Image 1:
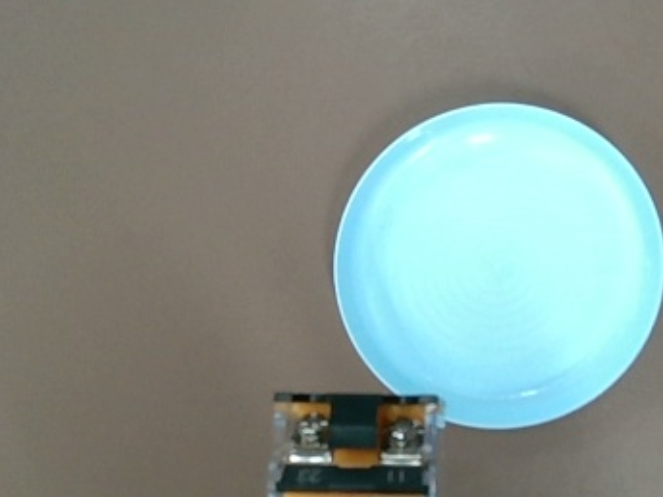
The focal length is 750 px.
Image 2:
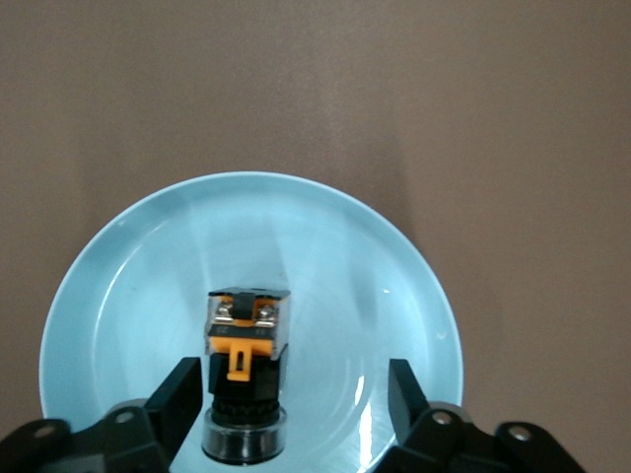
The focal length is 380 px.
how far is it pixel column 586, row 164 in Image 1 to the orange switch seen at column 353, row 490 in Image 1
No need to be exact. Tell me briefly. Approximately 326 millimeters.
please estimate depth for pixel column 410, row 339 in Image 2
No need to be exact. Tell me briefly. Roughly 179 millimeters.
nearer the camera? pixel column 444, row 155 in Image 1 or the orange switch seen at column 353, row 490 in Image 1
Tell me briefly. The orange switch seen at column 353, row 490 in Image 1 is nearer.
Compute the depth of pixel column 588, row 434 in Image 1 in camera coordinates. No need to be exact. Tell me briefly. It's roughly 436 millimeters from the lens.
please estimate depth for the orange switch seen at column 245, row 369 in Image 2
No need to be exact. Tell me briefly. It's 151 millimeters away.
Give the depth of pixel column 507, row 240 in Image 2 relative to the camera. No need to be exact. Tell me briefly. 186 millimeters.
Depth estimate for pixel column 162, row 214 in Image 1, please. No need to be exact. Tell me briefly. Somewhere near 458 millimeters.
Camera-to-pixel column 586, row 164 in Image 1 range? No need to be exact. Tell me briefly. I'd say 408 millimeters.
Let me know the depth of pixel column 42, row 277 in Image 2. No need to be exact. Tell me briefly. About 181 millimeters.
